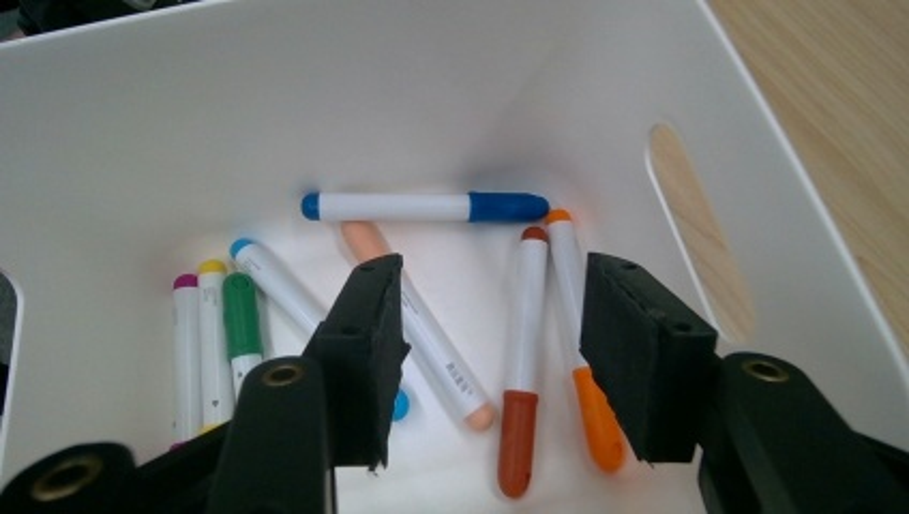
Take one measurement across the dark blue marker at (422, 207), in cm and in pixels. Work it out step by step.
Actual size ≈ 13.6 cm
Edge pixels: (301, 206), (549, 209)
Size in pixels = sqrt((549 - 301)^2 + (209 - 206)^2) = 248 px
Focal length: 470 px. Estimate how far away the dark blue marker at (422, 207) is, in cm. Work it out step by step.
Distance = focal length * actual size / size in pixels = 470 * 13.6 / 248 = 25.8 cm
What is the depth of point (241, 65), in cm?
16.9
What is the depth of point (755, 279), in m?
0.14
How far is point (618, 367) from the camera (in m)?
0.08
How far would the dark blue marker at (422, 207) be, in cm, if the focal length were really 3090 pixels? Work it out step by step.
Distance = focal length * actual size / size in pixels = 3090 * 13.6 / 248 = 169.5 cm
